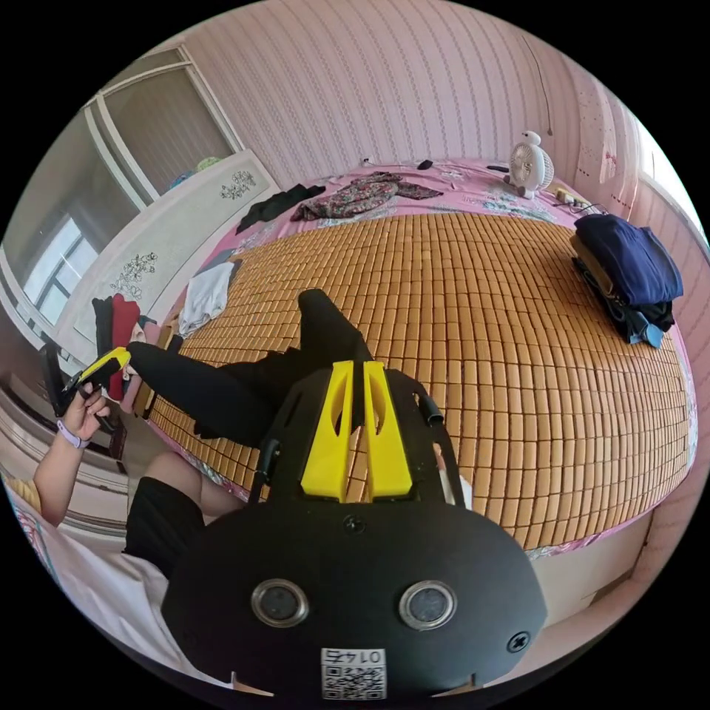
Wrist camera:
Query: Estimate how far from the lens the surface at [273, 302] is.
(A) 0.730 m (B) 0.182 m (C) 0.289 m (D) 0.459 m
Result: (D)
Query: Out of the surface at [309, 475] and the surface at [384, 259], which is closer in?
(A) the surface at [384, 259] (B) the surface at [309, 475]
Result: (B)
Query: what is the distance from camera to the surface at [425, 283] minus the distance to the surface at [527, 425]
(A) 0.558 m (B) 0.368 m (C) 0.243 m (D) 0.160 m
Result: (D)
